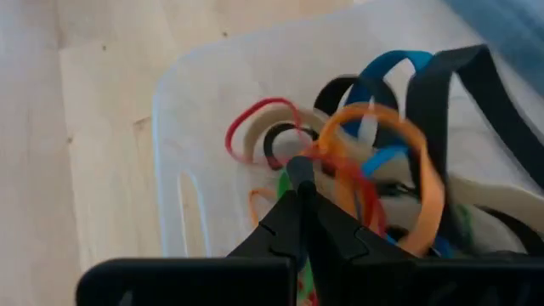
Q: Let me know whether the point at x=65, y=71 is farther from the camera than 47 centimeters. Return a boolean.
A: false
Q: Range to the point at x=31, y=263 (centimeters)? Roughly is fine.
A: Estimated at 16 centimeters.
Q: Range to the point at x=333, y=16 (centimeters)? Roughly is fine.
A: The depth is 22 centimeters.
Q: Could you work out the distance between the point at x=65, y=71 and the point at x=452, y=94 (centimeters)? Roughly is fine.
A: Close to 29 centimeters.
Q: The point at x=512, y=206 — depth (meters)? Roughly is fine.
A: Approximately 0.12 meters.
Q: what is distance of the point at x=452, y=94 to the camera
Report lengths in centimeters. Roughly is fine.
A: I'd say 18 centimeters.
